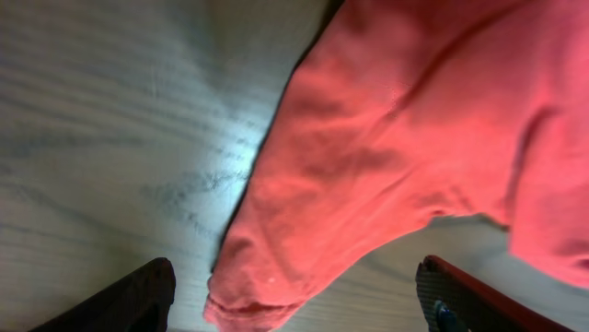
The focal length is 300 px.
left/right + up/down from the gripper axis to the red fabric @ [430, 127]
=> Right: 6.8 centimetres, up: 2.4 centimetres.
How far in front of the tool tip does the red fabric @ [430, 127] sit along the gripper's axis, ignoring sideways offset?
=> 7.3 centimetres.
